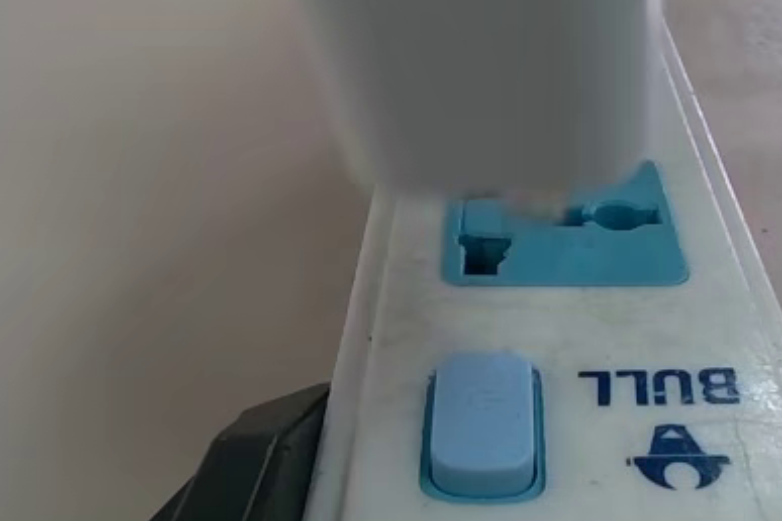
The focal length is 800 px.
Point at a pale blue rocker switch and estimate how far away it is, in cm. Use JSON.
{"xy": [479, 431], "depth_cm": 8.1}
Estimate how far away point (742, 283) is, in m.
0.104
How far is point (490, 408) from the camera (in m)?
0.084
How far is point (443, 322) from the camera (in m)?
0.098
